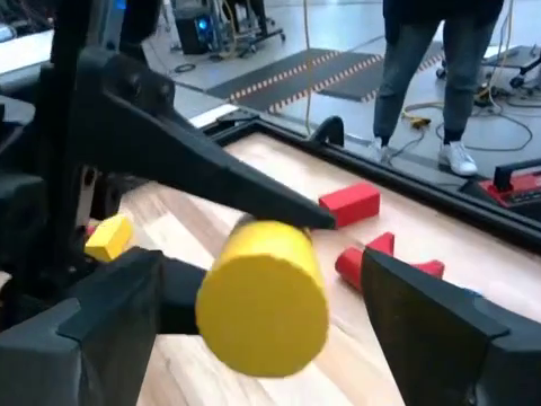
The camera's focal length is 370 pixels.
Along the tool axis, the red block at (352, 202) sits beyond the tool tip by 11 inches.
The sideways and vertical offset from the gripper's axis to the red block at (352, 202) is 5 inches right and 3 inches down.
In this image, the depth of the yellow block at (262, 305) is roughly 3 inches.
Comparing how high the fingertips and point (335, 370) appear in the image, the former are higher.
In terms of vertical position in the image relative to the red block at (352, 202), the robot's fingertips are further down.
